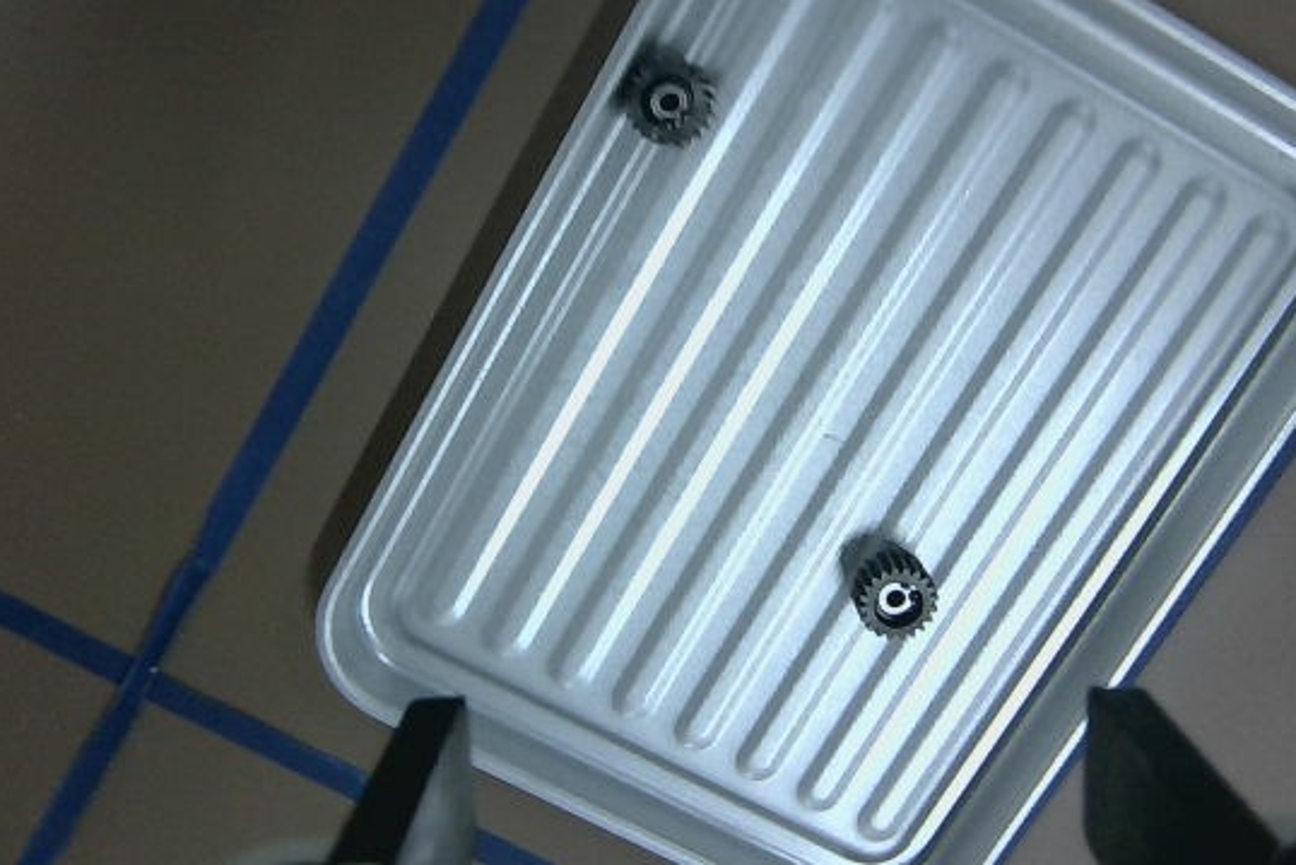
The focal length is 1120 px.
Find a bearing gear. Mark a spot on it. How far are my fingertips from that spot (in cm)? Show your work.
Where the fingertips would meet: pixel (771, 728), depth ~ 16.0 cm
Bearing gear: pixel (894, 589), depth ~ 30.1 cm
Ahead = object depth - fingertip depth = 30.1 - 16.0 = 14.1 cm
Right of the fingertips ~ 4.3 cm
Down from the fingertips ~ 1.3 cm
Distance = sqrt(ahead**2 + right**2 + down**2) = sqrt(14.1**2 + 4.3**2 + 1.3**2) = 14.8 cm
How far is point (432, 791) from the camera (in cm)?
12.6
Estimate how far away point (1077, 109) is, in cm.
28.3
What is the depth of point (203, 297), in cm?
29.4
